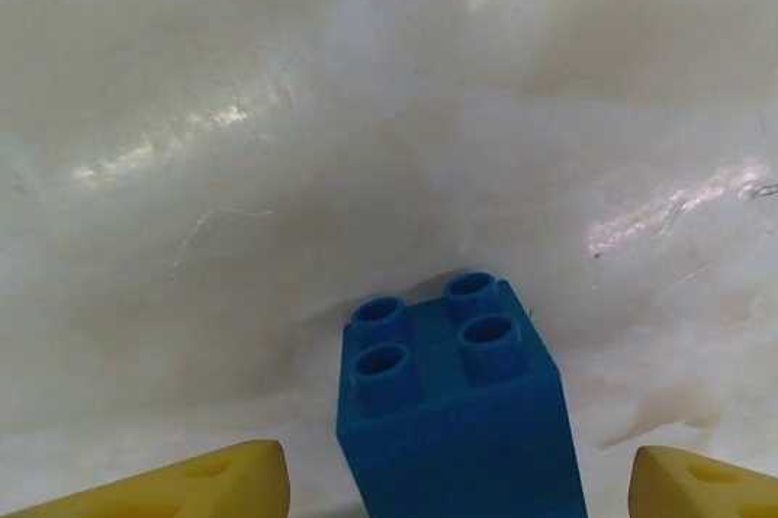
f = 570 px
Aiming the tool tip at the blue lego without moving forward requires 0.0 cm to the right and 1.6 cm up.
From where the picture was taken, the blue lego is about 7.8 cm away.
